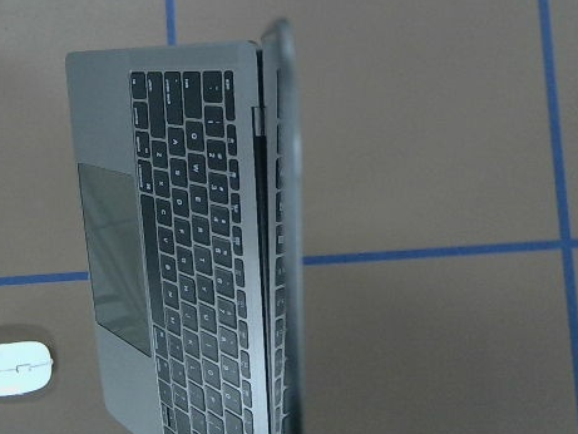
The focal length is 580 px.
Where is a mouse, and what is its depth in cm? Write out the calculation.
Pixel: (5, 369)
Edges: (3, 343), (7, 396)
Size in the image = √((7 − 3)² + (396 − 343)²) = 53 px
Actual size ≈ 5.2 cm
Distance from the camera = focal length × actual size ÷ size in the image = 580 × 5.2 ÷ 53 = 56.9 cm
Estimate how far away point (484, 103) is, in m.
0.540
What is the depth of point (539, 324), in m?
0.525
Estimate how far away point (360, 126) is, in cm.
55.5
